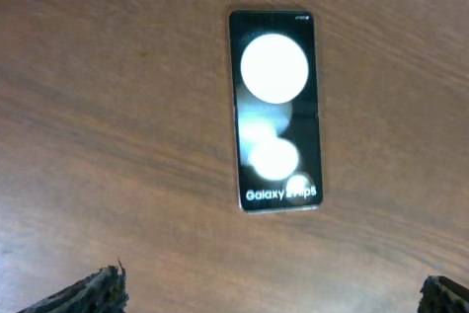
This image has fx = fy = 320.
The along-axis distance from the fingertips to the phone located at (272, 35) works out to 0.22 m.
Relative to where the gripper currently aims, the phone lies 0.01 m left and 0.06 m up.
